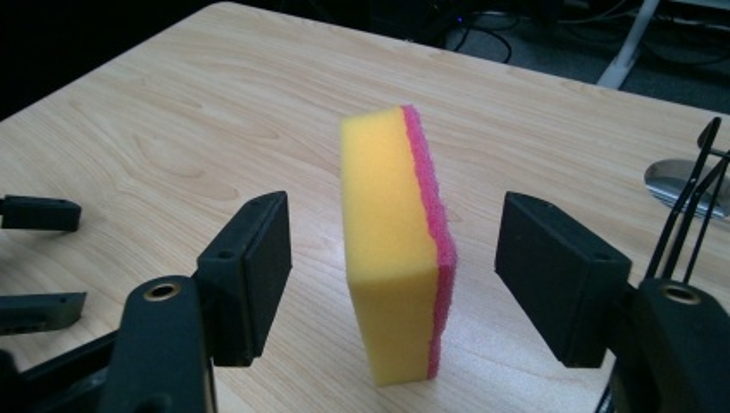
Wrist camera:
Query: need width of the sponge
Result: 28 millimeters
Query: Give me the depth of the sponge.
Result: 99 millimeters
